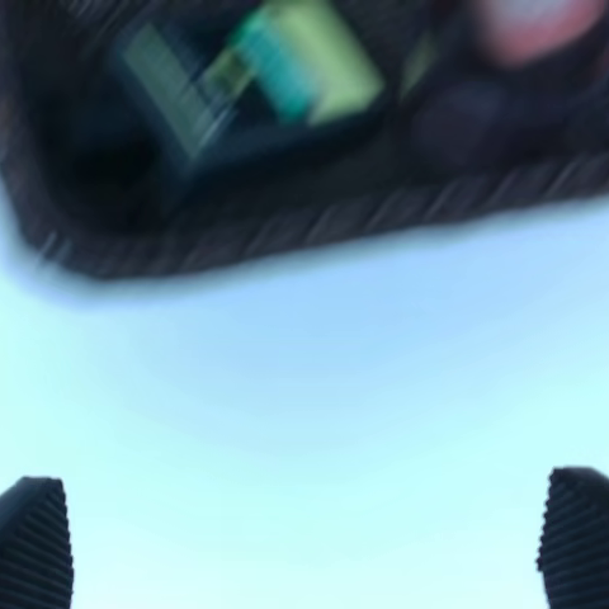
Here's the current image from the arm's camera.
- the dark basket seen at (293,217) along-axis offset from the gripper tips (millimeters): 212
